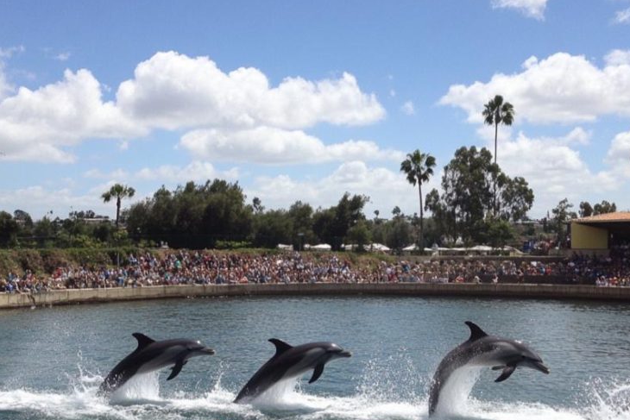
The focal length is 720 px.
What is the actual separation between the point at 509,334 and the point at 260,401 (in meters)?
15.6

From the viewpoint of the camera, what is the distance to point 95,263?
48210mm

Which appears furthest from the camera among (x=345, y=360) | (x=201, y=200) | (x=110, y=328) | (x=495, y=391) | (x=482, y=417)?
(x=201, y=200)

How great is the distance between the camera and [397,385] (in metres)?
17.4

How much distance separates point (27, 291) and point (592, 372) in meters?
28.9

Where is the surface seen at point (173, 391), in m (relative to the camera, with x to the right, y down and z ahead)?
(-3.27, 4.21, 16.60)

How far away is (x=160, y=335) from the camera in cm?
2664

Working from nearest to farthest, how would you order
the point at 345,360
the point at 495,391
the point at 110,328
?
the point at 495,391 → the point at 345,360 → the point at 110,328

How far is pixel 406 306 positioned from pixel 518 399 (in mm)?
23003

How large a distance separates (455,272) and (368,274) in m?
6.11

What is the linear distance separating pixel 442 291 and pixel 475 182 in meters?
36.4

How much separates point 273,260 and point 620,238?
87.6 ft

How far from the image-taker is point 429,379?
1839cm

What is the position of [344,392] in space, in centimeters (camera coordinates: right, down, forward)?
(68, 420, 1642)

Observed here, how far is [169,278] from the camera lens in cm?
4555

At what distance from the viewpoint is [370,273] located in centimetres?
5243

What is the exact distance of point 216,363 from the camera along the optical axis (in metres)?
20.4

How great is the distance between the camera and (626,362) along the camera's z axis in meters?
21.1

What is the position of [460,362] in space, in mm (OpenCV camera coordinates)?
(2754, 2894, 13544)

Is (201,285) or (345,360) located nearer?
(345,360)

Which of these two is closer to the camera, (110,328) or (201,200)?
(110,328)

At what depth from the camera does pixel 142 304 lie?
3935 centimetres

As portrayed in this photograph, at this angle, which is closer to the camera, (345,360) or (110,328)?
(345,360)
